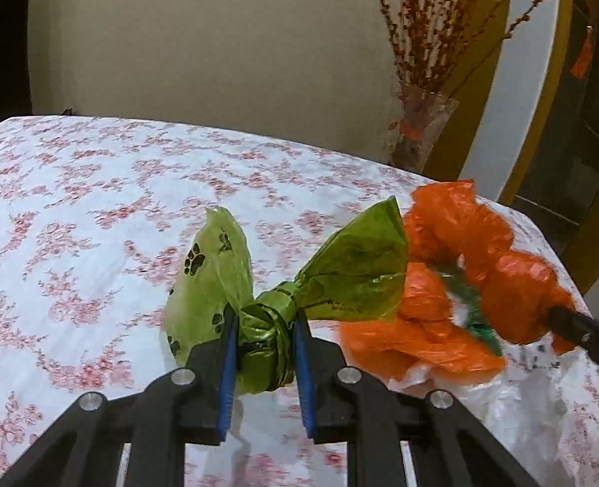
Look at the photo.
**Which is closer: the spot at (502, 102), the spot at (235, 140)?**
That would be the spot at (235, 140).

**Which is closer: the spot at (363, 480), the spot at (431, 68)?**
That would be the spot at (363, 480).

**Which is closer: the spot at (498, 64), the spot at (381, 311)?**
That would be the spot at (381, 311).

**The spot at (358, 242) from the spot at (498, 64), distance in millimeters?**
Straight line: 903 mm.

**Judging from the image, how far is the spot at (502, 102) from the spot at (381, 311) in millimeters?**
Somewhere around 925 mm.

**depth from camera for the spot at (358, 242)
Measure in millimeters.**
That's 127 mm.

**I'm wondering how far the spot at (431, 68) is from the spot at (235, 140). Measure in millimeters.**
I'd say 352 mm.

